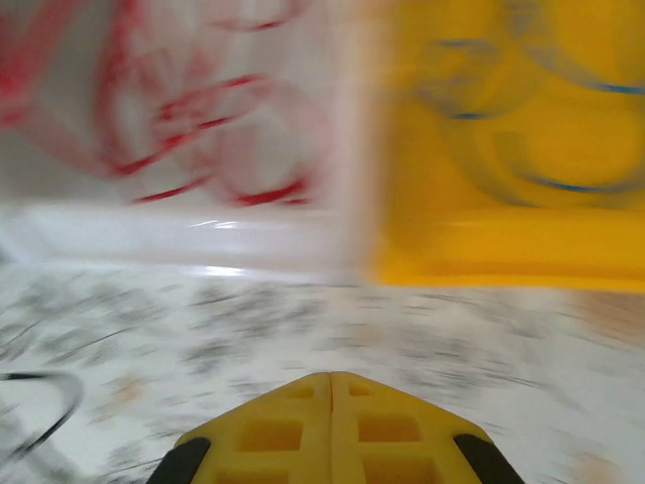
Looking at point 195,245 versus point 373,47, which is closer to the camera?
point 195,245

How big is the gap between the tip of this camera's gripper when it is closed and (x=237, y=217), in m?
0.054

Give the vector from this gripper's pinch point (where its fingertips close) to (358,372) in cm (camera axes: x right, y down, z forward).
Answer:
(1.1, 1.3, 5.4)

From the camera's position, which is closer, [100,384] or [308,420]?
[308,420]

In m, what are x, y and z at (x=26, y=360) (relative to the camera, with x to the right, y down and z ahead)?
(-0.127, 0.051, 0.165)

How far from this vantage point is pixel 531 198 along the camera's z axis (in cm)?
14.0

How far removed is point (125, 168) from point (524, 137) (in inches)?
6.19

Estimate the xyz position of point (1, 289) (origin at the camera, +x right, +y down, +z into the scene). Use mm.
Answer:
(-141, 21, 169)

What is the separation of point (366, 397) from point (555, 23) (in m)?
0.150

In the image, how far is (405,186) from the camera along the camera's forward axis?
0.146 meters

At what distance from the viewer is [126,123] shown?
0.164 m

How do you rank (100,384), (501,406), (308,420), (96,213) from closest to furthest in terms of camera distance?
(308,420)
(96,213)
(501,406)
(100,384)

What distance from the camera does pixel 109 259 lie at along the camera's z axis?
0.422 feet

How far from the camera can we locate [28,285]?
16.8 cm

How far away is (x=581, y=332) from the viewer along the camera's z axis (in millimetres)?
139

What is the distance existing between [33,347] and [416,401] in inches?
6.64

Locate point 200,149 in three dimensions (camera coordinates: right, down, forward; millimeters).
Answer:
(-51, -37, 160)

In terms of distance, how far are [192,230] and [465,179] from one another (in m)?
0.096

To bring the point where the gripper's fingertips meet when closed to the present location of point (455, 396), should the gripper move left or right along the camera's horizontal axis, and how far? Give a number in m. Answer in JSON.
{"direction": "right", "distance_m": 0.046}

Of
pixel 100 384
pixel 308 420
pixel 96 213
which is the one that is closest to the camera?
pixel 308 420

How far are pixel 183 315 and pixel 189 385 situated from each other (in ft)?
0.092

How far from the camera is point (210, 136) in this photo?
159mm

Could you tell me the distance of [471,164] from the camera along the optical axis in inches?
5.64

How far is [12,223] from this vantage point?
0.122m

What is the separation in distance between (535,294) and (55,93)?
0.207 meters

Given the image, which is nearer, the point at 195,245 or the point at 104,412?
the point at 195,245

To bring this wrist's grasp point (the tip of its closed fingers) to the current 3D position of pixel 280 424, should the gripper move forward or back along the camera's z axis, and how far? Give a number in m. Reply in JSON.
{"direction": "back", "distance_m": 0.022}
